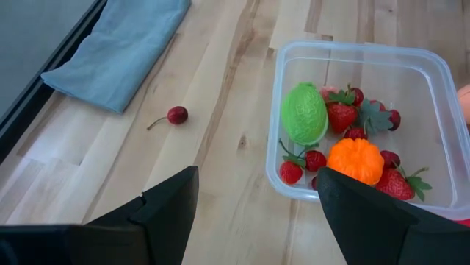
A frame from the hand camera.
Operator: Which direction, right or left, must x grow across the image so that the orange ball at (355, 160) gets a smaller x than the single cherry at (176, 115)?
Robot: Left.
Operator: If the image is covered over from the bottom upward, is the green ball at (304, 112) hidden before the orange ball at (355, 160)?
Robot: No.
Operator: If the camera swivels sideways, in which direction, right or left, is the orange ball at (355, 160) lost before it is ever centred?
Robot: Left.
Operator: After mirroring the image top-to-bottom, on which side of the gripper, right or left, would the green ball at (304, 112) sit?
Robot: Right.
Operator: Sweeping the single cherry at (176, 115) closer to the green ball at (304, 112): fingers go on which side of the single cherry at (176, 115), left or right, in the camera view?
Robot: Left.
